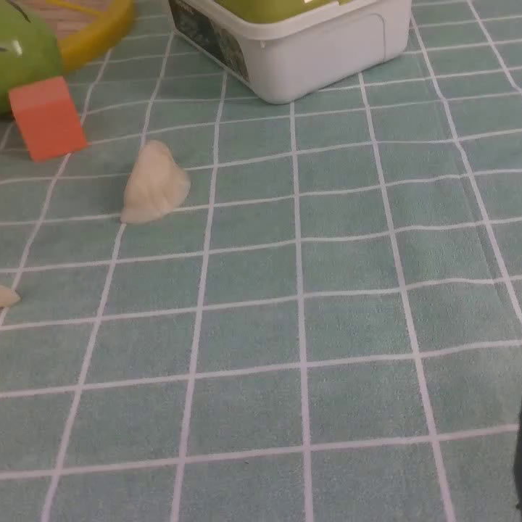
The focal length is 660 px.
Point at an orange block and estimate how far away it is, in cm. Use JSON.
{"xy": [39, 100], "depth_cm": 39.6}
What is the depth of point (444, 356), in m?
0.27
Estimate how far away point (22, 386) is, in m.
0.29
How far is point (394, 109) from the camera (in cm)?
40.9
